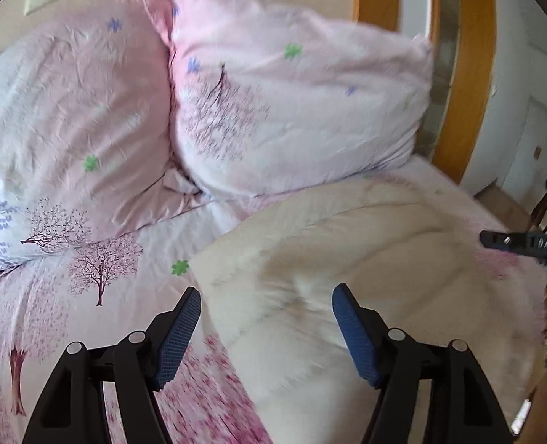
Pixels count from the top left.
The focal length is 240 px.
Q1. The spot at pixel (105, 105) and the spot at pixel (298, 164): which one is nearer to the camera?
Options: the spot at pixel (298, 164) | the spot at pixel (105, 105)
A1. the spot at pixel (105, 105)

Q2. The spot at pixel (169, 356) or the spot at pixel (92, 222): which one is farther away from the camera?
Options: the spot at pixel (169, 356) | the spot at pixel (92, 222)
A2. the spot at pixel (92, 222)

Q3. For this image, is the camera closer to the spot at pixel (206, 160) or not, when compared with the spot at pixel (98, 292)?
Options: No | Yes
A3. No

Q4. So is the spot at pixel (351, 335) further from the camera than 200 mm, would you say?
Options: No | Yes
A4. No

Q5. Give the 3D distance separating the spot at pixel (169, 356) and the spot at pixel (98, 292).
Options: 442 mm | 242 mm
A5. 242 mm

